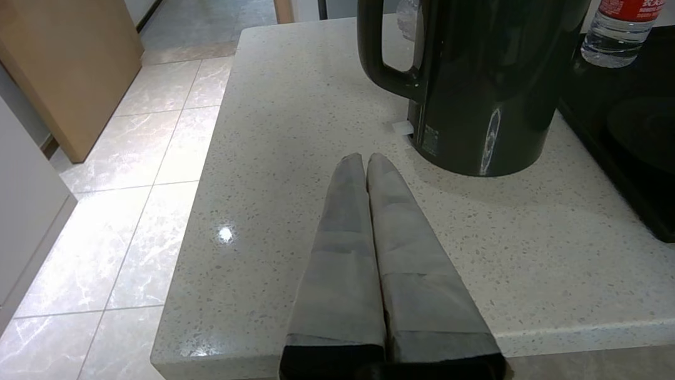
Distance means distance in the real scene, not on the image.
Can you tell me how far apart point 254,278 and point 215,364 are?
0.073 m

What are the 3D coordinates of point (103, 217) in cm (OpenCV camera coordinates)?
(-98.7, 11.7, 170.2)

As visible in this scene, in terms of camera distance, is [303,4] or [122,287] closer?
[122,287]

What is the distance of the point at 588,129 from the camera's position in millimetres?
440

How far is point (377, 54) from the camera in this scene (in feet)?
1.187

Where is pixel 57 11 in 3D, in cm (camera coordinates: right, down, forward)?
(-136.5, -87.1, 195.9)

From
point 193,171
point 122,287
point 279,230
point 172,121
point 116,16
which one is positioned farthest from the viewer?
point 116,16

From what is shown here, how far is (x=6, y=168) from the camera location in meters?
1.408

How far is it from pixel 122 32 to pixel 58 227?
5.436ft

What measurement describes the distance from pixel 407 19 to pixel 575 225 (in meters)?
0.433

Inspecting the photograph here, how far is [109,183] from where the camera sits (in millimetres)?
1873

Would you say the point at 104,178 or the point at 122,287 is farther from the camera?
the point at 104,178

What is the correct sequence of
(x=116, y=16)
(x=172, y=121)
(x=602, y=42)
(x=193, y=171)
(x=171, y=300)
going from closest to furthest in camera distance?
(x=171, y=300) < (x=602, y=42) < (x=193, y=171) < (x=172, y=121) < (x=116, y=16)

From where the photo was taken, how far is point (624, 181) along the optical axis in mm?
380

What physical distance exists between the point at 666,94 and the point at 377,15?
0.389 metres

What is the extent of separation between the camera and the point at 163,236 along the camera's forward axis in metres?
1.588

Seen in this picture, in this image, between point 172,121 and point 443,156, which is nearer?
point 443,156

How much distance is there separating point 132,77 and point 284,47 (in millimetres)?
2548

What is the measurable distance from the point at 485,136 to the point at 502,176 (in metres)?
0.056

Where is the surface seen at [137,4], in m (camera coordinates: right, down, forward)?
(-1.723, -1.595, 3.479)

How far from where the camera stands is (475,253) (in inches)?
13.62

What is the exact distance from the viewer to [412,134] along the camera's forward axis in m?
0.474

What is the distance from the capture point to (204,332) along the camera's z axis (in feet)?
1.004
